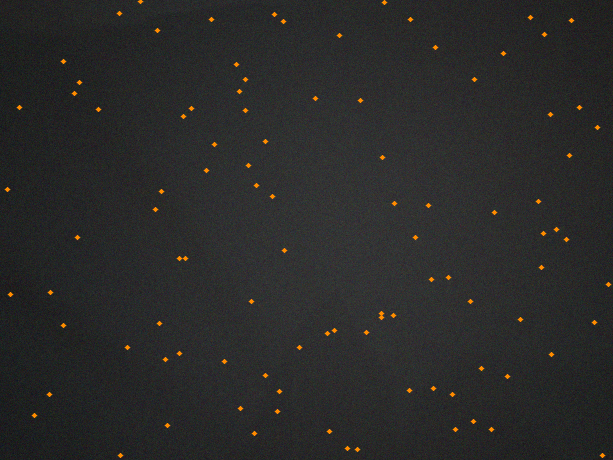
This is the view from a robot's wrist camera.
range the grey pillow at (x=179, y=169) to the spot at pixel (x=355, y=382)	3.7 centimeters
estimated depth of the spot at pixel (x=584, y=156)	10.8 centimeters
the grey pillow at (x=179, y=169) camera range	10.8 centimeters
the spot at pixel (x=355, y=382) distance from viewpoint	8.4 centimeters
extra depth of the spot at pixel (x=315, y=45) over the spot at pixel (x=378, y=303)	2.8 centimeters
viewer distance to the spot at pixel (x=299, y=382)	8.4 centimeters
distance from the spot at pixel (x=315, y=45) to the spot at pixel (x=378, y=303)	4.2 centimeters
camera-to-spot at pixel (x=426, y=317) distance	8.9 centimeters
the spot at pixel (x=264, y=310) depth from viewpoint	9.7 centimeters
